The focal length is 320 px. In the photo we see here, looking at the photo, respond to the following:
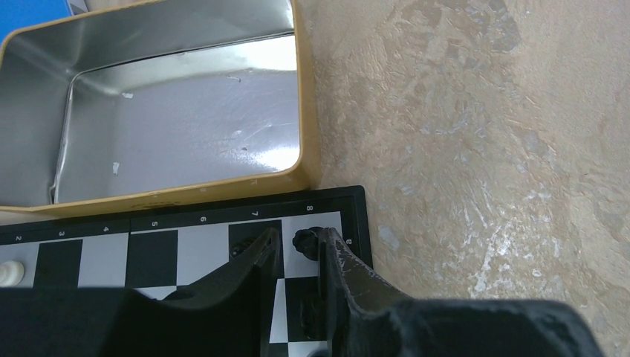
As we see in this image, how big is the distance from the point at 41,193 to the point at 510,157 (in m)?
0.299

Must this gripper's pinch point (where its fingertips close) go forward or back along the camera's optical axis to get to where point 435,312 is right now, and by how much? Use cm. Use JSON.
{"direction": "back", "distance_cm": 11.5}

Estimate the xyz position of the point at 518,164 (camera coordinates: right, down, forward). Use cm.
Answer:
(11.2, -0.9, 17.8)

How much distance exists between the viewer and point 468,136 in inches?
7.35

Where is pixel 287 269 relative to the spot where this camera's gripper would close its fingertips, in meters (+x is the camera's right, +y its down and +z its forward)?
(-0.010, 0.022, 0.022)

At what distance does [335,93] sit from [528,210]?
0.131m

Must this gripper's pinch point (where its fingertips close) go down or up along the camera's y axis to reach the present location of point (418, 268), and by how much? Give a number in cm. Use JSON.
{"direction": "down", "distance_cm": 2.2}

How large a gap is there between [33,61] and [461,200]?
28.9 centimetres

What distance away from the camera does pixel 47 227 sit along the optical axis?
20.2cm

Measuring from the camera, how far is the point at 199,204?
0.614 ft

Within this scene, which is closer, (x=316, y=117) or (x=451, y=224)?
(x=451, y=224)

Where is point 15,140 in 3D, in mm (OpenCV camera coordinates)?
(-193, -26, 200)

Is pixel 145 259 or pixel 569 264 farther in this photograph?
pixel 145 259

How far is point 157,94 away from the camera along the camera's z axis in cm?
22.9

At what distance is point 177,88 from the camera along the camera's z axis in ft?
0.743

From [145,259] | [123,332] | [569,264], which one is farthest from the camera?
[145,259]

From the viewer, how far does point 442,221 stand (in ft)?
0.585

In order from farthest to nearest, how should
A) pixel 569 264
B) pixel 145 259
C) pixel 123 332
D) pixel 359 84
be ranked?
pixel 359 84 > pixel 145 259 > pixel 569 264 > pixel 123 332

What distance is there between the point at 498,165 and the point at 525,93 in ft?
0.157

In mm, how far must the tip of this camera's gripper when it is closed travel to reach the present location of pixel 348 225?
32

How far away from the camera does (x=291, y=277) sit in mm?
169

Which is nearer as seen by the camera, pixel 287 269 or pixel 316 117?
pixel 287 269

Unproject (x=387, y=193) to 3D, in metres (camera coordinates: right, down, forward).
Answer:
(0.040, 0.007, 0.187)

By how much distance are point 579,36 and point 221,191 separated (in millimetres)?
227

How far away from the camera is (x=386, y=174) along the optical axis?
190mm

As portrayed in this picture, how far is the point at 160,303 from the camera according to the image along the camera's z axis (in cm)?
4.0

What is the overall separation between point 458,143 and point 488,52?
63 millimetres
